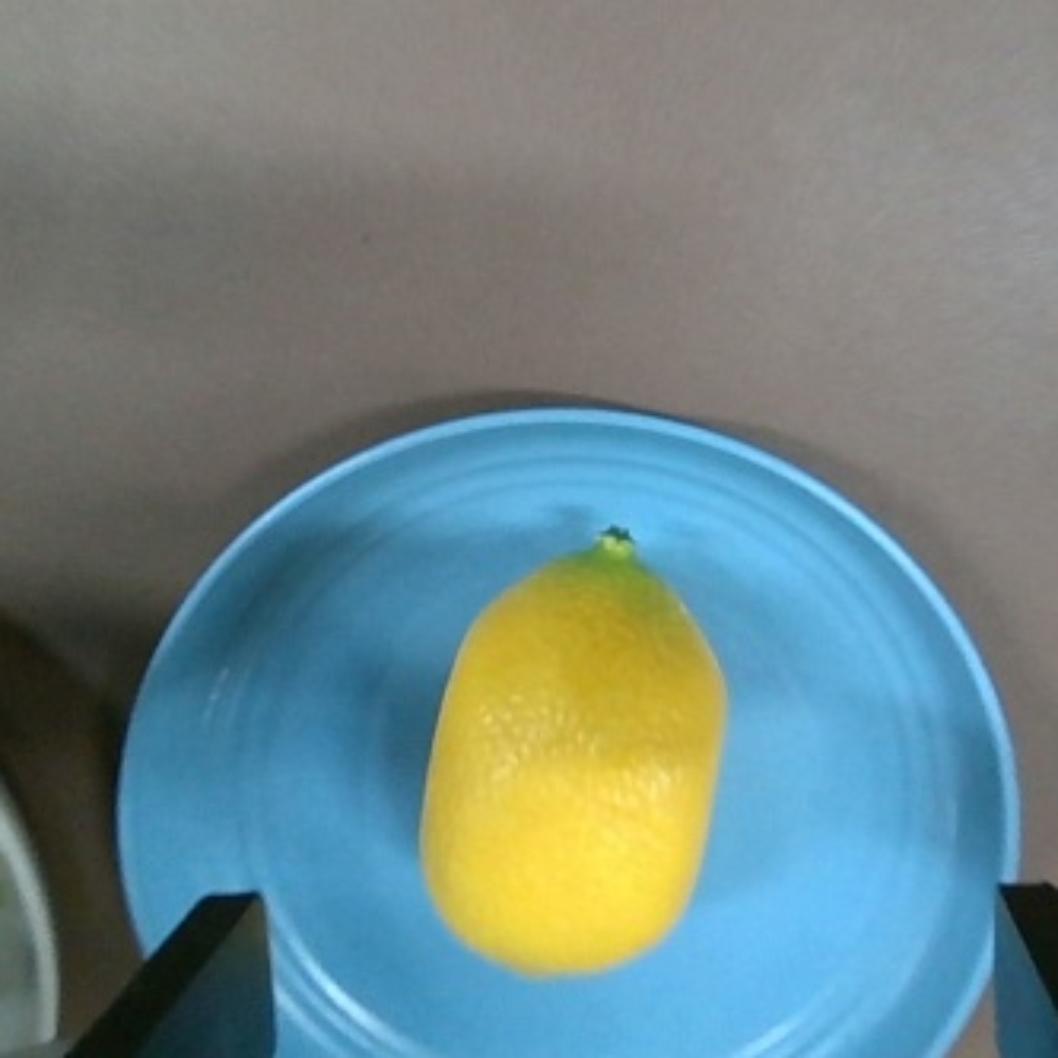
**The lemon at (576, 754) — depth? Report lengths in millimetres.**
226 mm.

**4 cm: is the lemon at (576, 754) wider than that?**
Yes.

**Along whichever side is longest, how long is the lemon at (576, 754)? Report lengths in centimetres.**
8.8 cm.

